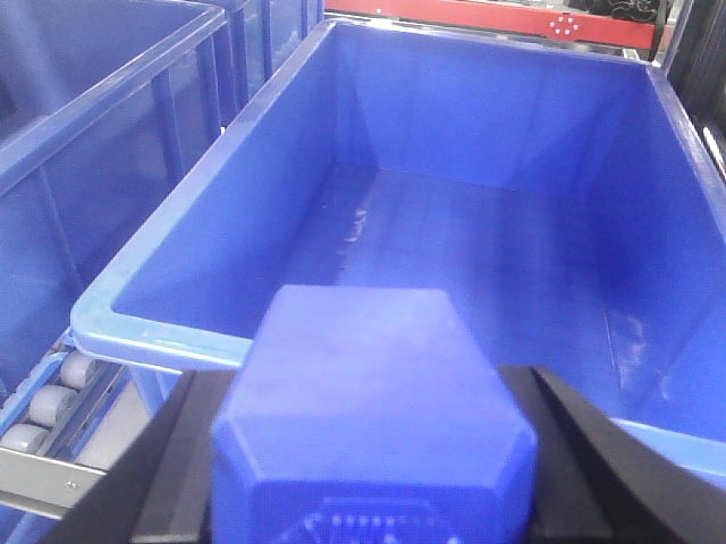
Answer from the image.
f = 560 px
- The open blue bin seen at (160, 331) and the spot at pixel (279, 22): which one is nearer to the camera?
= open blue bin seen at (160, 331)
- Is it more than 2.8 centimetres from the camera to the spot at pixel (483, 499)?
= yes
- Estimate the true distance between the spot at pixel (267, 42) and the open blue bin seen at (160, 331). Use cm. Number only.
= 59.9
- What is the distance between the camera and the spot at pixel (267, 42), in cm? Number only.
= 76.8
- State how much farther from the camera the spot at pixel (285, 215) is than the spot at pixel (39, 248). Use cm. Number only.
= 11.0
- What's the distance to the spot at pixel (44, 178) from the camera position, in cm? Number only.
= 39.7
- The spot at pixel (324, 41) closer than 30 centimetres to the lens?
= no
